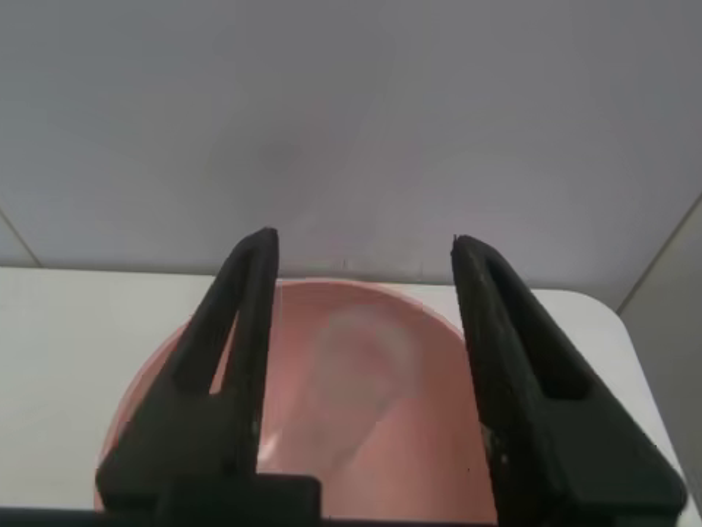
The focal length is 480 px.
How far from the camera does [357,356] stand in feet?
0.77

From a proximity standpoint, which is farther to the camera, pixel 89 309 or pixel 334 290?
pixel 89 309

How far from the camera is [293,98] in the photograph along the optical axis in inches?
8.64

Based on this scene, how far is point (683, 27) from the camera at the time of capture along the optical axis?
0.19 metres

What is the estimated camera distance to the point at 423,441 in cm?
21.8

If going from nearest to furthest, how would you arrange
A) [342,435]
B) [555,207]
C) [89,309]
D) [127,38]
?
1. [127,38]
2. [342,435]
3. [555,207]
4. [89,309]

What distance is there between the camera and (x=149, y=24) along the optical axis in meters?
0.20

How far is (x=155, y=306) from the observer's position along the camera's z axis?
11.68 inches

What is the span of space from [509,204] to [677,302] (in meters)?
0.14

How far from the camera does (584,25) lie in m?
0.19

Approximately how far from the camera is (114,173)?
25.8 cm

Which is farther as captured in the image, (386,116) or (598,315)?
(598,315)

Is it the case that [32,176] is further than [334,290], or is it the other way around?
[32,176]

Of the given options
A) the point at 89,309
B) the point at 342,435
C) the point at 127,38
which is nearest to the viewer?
the point at 127,38

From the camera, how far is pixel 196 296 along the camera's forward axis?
303mm

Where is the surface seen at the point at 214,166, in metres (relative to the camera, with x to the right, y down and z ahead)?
(-0.073, -0.052, 0.251)

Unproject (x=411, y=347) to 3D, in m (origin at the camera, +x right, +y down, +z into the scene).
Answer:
(0.027, 0.038, 0.218)

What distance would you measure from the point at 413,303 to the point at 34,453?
20.8 cm

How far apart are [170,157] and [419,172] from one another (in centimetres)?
13.1

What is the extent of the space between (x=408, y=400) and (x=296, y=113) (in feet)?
0.48

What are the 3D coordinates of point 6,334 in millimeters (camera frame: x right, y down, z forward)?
(-215, 44, 282)

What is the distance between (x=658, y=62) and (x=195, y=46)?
19.4cm

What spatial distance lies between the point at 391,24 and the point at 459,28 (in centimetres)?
2.8
